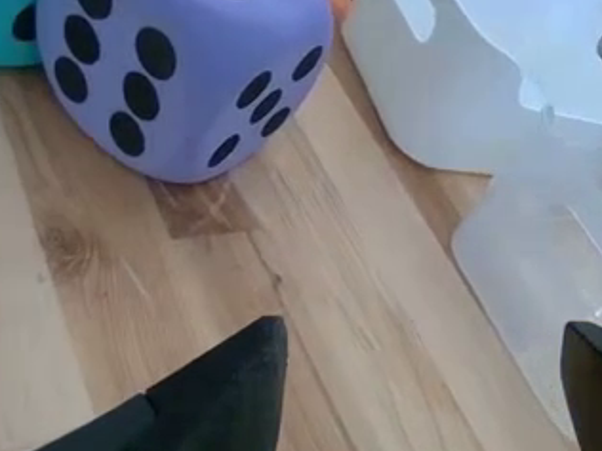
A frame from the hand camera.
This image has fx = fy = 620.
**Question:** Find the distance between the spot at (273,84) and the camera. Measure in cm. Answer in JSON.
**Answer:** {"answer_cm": 23.0}

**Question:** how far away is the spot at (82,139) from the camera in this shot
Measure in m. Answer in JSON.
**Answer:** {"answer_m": 0.247}

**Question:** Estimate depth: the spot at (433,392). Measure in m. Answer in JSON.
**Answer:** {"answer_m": 0.242}

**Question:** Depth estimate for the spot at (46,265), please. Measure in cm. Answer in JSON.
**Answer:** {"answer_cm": 20.8}

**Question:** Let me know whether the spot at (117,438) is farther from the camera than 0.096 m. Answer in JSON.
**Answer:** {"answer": false}

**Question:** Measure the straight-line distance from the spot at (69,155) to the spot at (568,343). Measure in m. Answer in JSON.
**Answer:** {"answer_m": 0.197}

